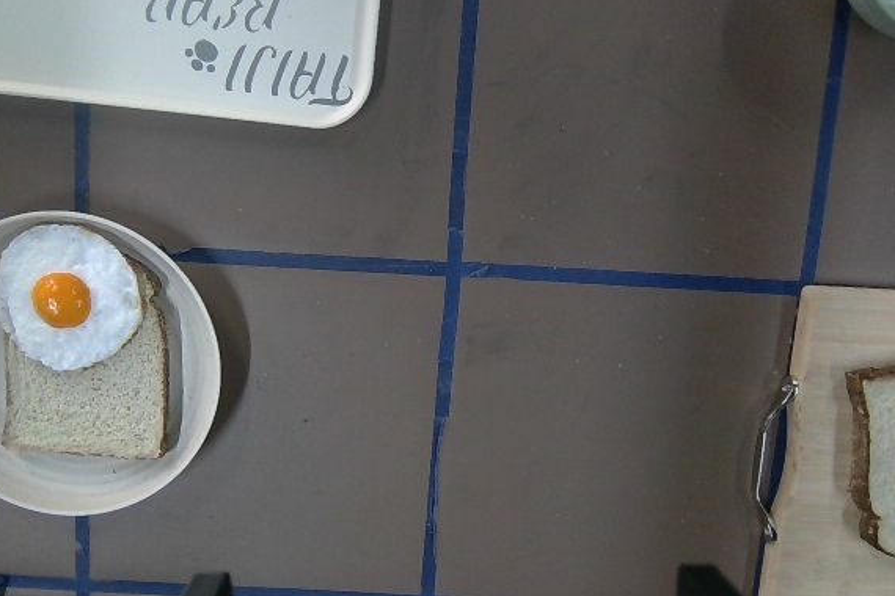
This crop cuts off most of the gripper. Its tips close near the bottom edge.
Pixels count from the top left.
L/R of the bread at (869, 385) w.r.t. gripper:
right
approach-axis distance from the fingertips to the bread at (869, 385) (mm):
309
